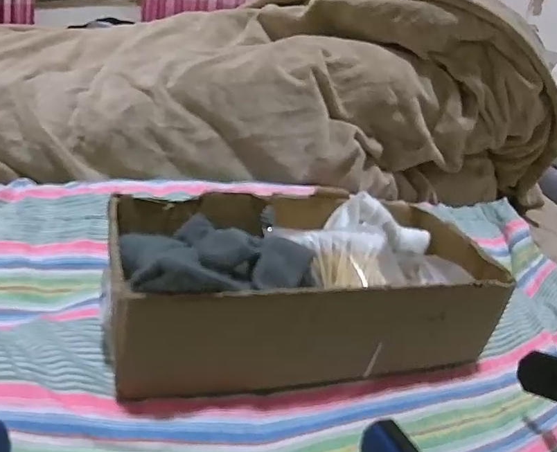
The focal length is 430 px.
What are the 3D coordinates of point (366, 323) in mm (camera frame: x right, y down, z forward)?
(48, 49, 218)

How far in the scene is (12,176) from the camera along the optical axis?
0.409m

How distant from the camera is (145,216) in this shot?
0.274 meters

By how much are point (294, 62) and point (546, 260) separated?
0.408 metres

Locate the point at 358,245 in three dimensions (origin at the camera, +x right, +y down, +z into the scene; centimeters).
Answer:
(4.9, 1.1, 25.9)

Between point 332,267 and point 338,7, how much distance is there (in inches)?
18.45

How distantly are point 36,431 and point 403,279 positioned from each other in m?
0.236

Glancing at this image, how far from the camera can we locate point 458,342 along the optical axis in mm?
262

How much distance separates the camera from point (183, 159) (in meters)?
0.455

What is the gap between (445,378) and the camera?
262mm

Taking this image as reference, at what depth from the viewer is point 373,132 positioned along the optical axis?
20.89 inches

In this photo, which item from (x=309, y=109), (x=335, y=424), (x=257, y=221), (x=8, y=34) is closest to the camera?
(x=335, y=424)

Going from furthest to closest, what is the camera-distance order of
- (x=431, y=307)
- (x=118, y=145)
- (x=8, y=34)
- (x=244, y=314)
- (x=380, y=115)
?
(x=8, y=34) > (x=380, y=115) > (x=118, y=145) > (x=431, y=307) > (x=244, y=314)

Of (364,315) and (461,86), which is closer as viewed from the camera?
(364,315)

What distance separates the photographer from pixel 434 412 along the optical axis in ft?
0.755

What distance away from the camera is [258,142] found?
46.6cm

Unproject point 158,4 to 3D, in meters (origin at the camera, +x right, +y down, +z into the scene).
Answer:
(-0.651, -1.422, 2.345)

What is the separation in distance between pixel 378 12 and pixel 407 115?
0.155m

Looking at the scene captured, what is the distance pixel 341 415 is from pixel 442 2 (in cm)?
53.8

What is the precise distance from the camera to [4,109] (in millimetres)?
415

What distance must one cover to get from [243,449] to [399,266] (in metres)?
0.162

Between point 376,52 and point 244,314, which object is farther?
point 376,52

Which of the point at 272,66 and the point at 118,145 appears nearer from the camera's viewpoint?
the point at 118,145
